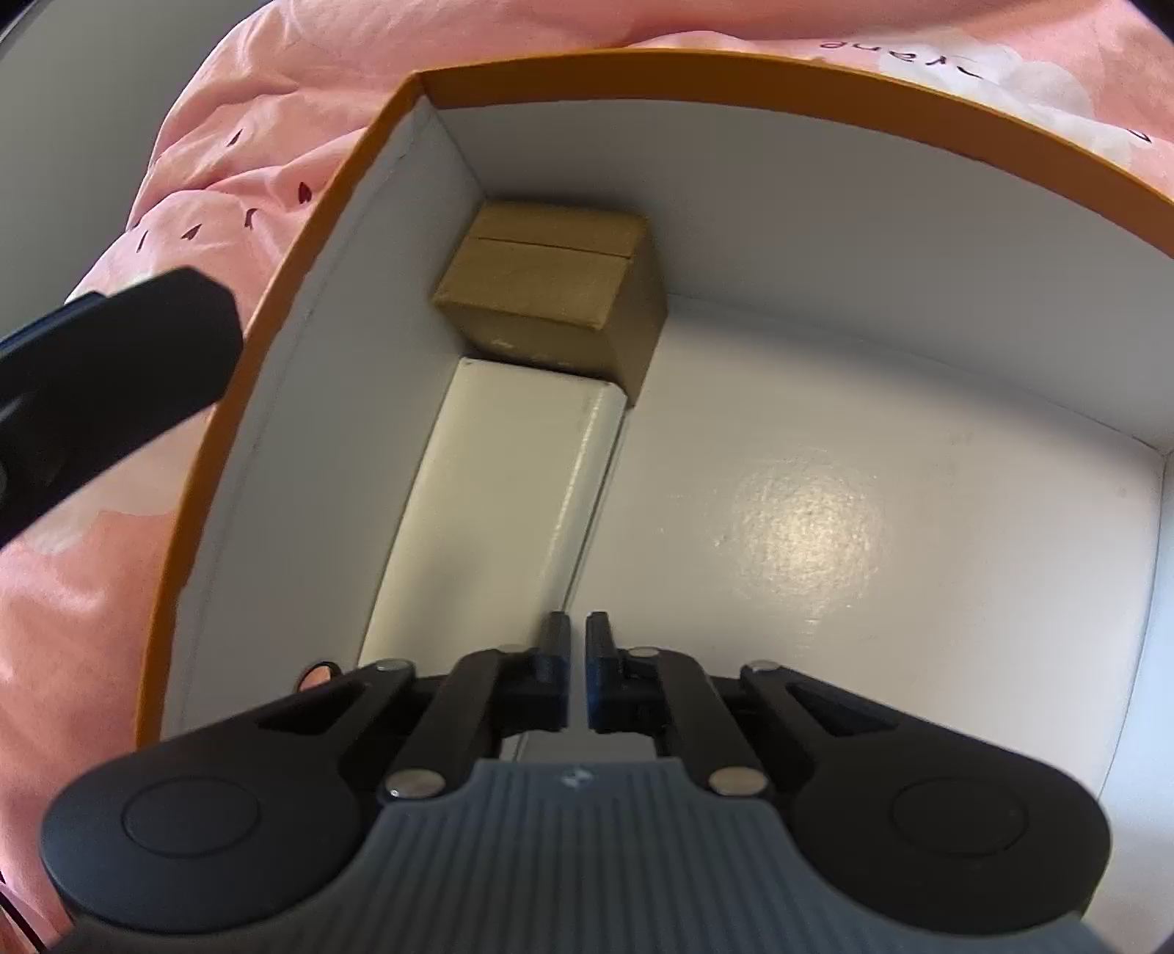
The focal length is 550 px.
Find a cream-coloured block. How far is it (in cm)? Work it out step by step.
Position in the image: (495, 521)
Opposite edges: (409, 499), (579, 553)
Apparent size = √((579 − 409)² + (553 − 499)²) = 178 px
True size ≈ 6.1 cm
Distance = focal length × true size ÷ apparent size = 550 × 6.1 ÷ 178 = 18.8 cm
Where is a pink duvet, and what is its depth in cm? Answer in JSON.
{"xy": [266, 120], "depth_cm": 24.0}
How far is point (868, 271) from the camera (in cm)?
14.0
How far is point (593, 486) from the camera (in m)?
0.177
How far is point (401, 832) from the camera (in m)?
0.047
